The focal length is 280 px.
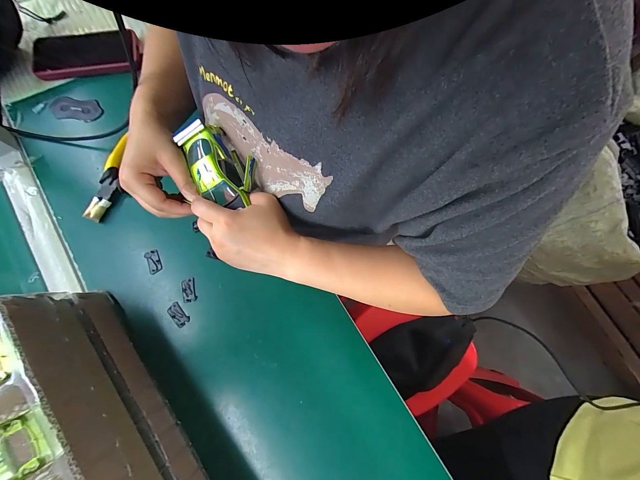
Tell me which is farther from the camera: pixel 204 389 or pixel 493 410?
pixel 493 410

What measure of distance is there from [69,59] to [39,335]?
1.537 ft

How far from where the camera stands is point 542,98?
140 millimetres

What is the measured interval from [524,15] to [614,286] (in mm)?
1256

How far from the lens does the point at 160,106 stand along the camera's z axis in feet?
1.092

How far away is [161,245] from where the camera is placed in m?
0.420

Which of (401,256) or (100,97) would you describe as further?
(100,97)

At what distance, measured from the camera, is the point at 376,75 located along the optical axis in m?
0.182

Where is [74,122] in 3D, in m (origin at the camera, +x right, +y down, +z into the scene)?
(-0.399, -0.191, 0.458)

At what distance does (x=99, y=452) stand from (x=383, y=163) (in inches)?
13.53

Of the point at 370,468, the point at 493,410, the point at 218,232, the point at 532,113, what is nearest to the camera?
the point at 532,113

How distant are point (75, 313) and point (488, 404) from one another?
874 millimetres

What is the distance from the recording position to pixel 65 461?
8.77 inches

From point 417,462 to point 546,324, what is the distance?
990mm

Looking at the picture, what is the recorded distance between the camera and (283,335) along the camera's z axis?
1.305 feet

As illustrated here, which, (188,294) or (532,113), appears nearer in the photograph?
(532,113)

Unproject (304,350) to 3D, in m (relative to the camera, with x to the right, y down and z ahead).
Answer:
(-0.022, 0.155, 0.393)

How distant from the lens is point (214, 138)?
313 mm

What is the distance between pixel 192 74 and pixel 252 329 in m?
0.330

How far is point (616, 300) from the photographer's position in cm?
97.1

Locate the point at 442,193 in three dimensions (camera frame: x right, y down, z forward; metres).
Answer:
(0.083, -0.031, 0.191)

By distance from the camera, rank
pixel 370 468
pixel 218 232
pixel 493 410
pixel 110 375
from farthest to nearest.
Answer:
pixel 493 410 → pixel 370 468 → pixel 110 375 → pixel 218 232

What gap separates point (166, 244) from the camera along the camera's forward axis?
1.378 ft
